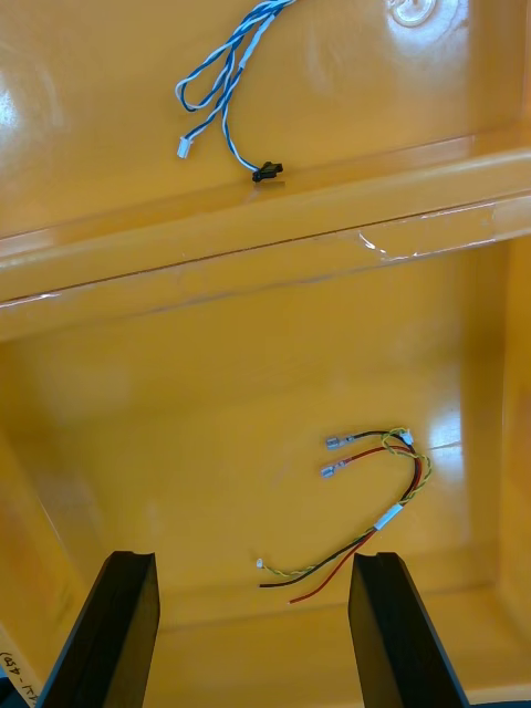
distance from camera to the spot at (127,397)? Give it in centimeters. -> 25.6
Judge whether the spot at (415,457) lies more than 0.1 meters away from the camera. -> yes
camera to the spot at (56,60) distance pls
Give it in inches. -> 7.4
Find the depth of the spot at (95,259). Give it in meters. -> 0.159
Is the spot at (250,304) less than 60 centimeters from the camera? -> yes
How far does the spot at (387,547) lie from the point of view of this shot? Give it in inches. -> 12.1
